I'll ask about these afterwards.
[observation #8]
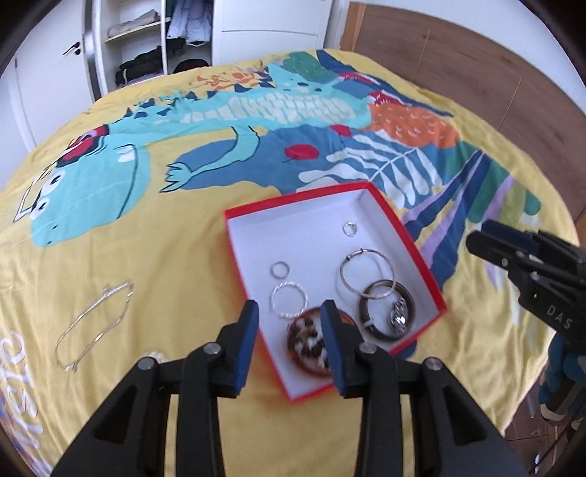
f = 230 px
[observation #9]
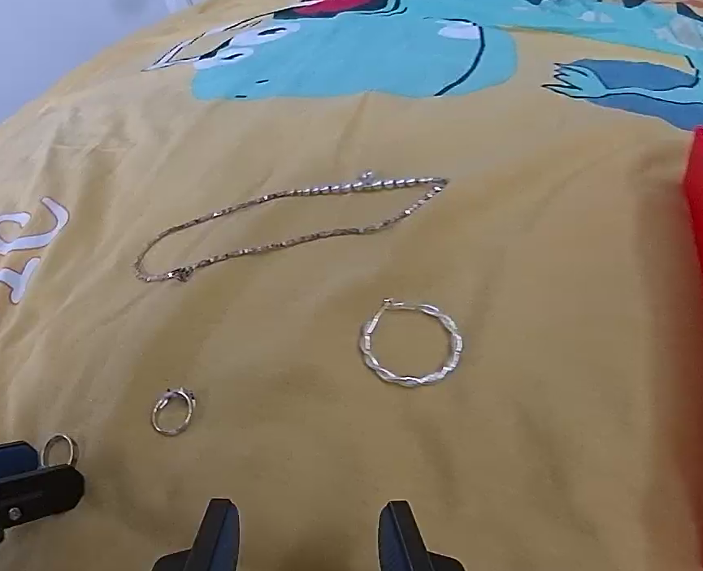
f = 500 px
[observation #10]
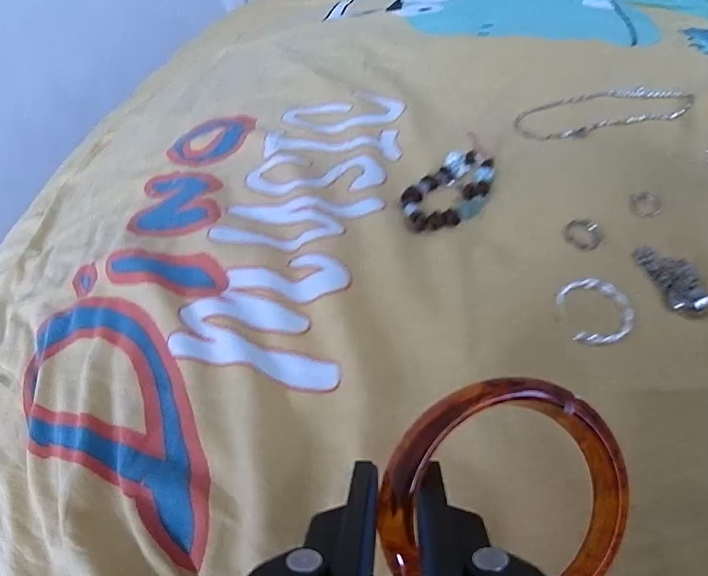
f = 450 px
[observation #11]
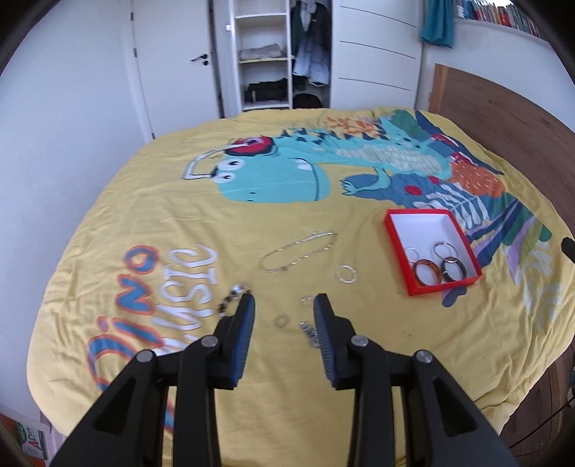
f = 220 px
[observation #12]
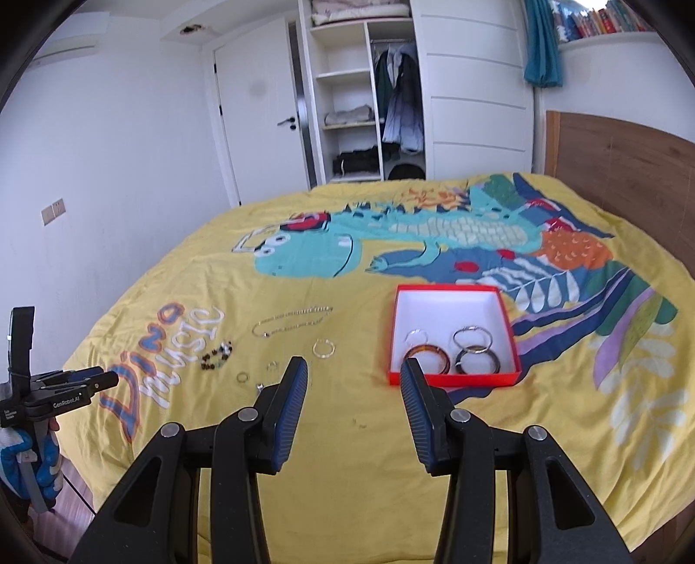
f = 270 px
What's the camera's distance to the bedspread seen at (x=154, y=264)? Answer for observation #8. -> 231 millimeters or so.
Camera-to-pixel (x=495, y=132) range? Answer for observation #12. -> It's about 1266 millimeters away.
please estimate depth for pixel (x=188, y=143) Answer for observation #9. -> 361 millimeters.
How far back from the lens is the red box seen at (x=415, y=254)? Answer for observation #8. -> It's roughly 251 millimeters from the lens.
